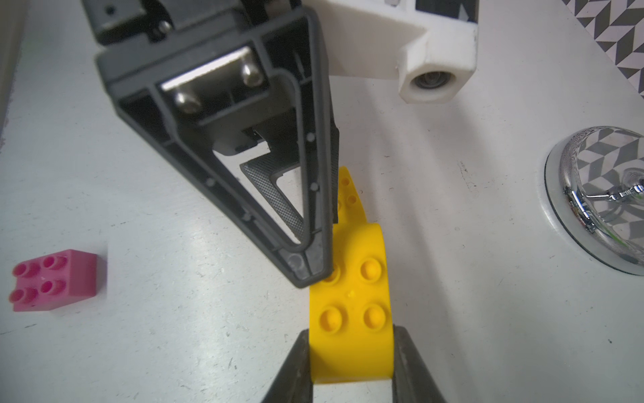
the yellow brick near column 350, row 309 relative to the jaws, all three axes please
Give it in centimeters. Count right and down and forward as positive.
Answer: (0.2, -2.0, -0.3)
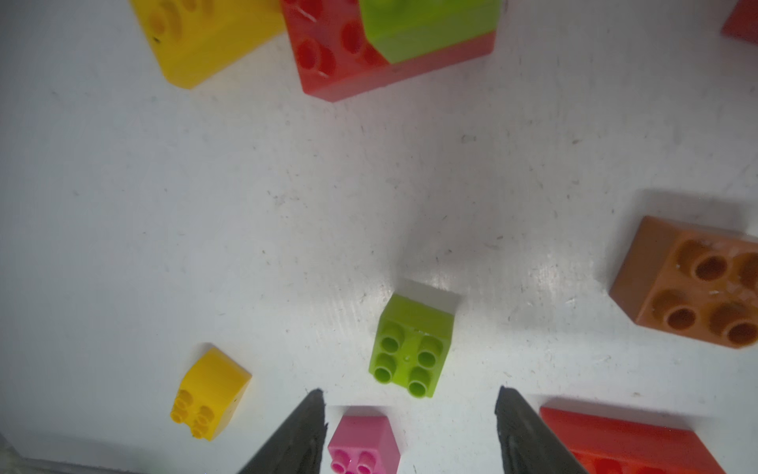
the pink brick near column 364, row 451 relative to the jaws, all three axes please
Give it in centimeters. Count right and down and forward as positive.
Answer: (-2.0, 7.3, 2.1)
